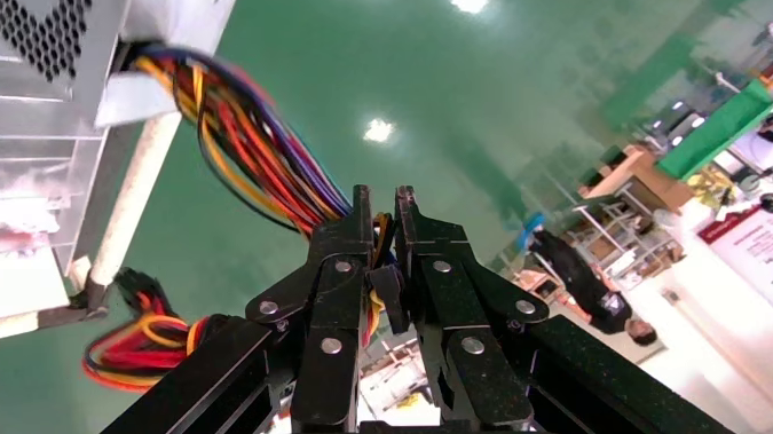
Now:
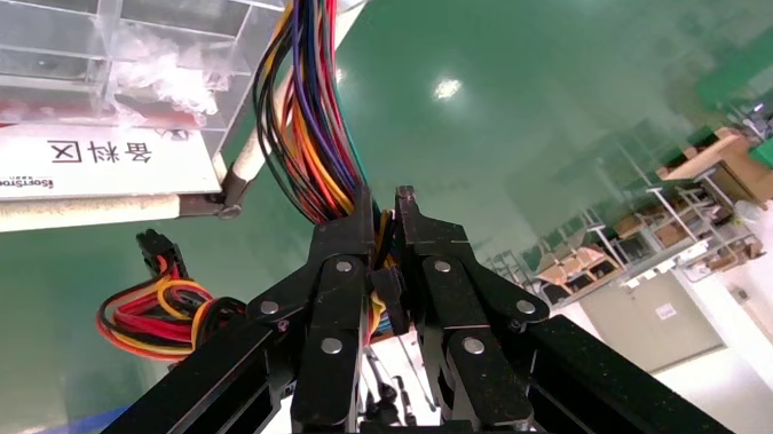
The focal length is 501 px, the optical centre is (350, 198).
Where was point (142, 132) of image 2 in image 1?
out of view
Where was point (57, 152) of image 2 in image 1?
out of view
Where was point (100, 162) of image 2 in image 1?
out of view
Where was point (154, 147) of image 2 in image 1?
out of view
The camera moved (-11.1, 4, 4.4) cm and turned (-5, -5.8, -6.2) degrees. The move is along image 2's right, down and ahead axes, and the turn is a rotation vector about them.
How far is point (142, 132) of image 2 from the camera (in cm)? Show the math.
Match in image 1: out of view, so can't triangulate
Depth by eye: about 47.2 cm
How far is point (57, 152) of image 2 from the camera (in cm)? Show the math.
Match in image 1: out of view, so can't triangulate
Depth by eye: about 41.5 cm
